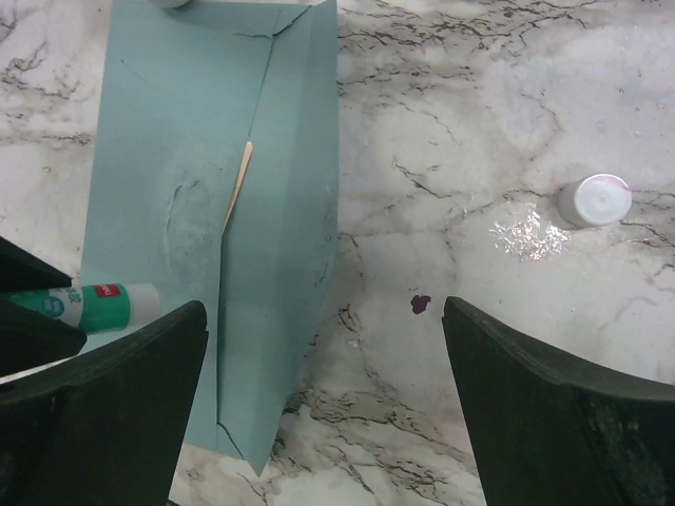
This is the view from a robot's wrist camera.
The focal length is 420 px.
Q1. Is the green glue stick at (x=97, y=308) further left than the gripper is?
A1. yes

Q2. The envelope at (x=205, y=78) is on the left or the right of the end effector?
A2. left

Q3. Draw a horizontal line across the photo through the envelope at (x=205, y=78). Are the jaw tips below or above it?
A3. below

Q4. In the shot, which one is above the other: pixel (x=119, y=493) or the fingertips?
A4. the fingertips

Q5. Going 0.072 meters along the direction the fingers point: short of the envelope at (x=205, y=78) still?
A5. yes

